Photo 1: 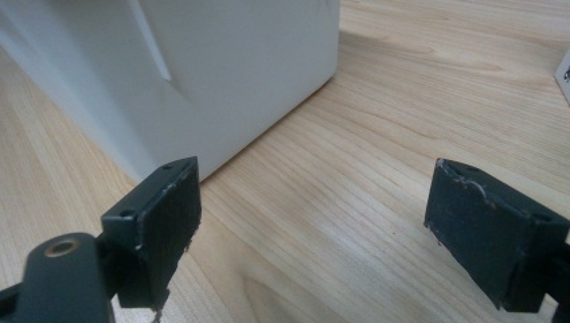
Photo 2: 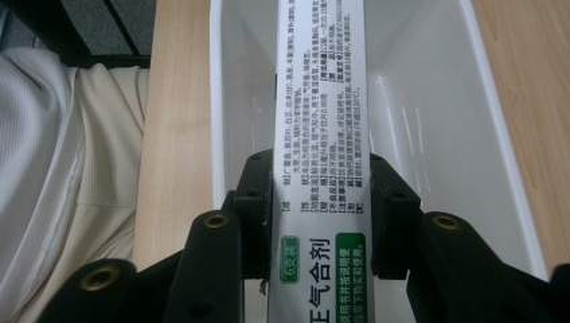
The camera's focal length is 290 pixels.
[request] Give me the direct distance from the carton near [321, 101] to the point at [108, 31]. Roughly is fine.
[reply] 1215 millimeters.
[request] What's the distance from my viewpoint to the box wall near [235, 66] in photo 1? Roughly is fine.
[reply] 139 millimeters.
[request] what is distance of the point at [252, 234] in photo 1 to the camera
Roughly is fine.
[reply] 140 millimeters.
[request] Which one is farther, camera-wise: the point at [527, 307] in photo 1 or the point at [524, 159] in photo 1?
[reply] The point at [524, 159] in photo 1.
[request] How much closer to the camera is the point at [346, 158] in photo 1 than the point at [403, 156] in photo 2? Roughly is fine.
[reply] 138 millimeters.
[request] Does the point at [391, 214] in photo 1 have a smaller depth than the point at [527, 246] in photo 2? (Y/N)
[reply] Y.
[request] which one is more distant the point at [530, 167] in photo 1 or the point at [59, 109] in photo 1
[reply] The point at [59, 109] in photo 1.
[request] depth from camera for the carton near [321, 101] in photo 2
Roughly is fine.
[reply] 92 millimeters.
